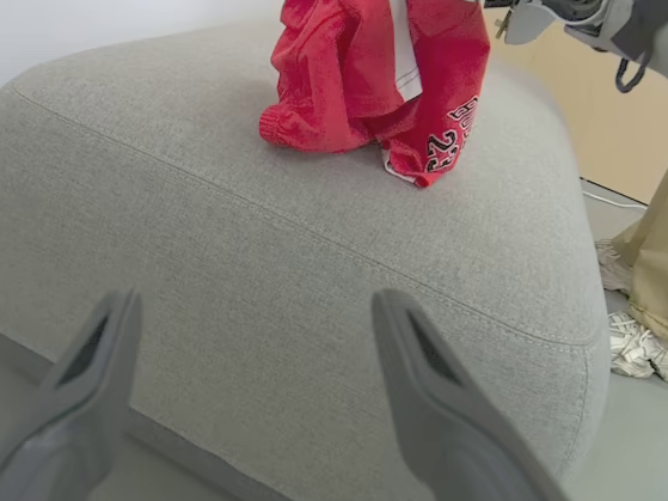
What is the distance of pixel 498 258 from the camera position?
1.444ft

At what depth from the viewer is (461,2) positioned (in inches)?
15.89

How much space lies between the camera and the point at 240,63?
58.7cm

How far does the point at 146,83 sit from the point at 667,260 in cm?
93.0

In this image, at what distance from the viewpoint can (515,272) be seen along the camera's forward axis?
43.7 centimetres

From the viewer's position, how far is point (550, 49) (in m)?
1.98

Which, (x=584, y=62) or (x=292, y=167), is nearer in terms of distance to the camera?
(x=292, y=167)

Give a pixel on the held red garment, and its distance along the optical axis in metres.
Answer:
[359,68], 0.416 metres

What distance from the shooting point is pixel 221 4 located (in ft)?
3.59

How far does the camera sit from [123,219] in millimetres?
435

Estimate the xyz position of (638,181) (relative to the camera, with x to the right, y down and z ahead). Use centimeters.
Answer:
(106.2, -24.0, 214.4)

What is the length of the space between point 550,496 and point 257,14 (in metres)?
1.30

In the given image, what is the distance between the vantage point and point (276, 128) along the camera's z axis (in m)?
0.43

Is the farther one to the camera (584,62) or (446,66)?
(584,62)

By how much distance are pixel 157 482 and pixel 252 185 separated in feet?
1.17

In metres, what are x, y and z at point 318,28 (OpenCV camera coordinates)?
(-0.011, -0.152, 0.401)

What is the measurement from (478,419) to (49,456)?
0.177 feet
